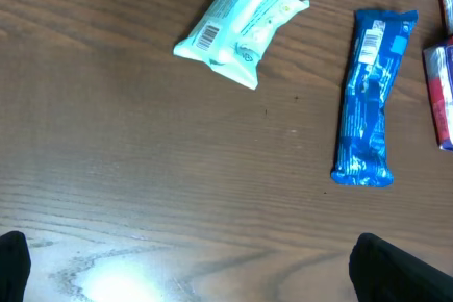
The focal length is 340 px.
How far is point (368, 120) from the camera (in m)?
0.36
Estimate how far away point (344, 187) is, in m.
0.37
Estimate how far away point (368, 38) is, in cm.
35.5
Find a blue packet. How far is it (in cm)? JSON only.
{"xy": [383, 31], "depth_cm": 35.2}
